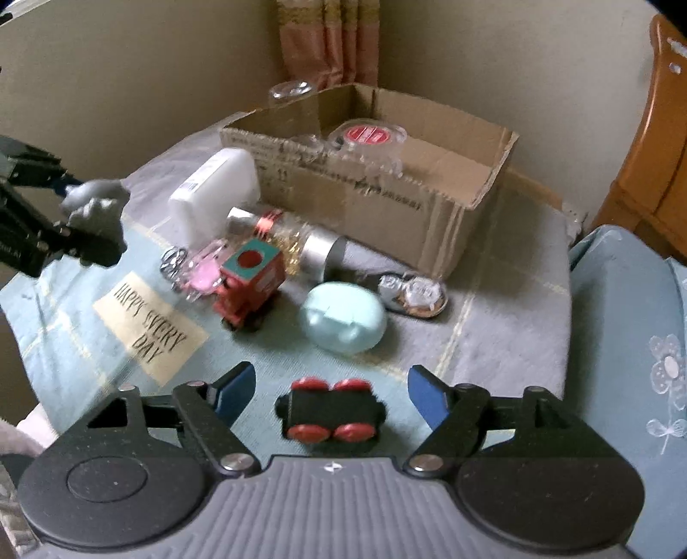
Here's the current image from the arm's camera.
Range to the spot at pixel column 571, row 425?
roughly 6.1 centimeters
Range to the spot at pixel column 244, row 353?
roughly 21.3 centimeters
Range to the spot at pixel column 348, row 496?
roughly 4.8 centimeters
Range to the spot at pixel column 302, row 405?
roughly 13.4 centimeters
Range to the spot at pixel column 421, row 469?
roughly 5.4 centimeters
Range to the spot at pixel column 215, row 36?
roughly 51.0 centimeters
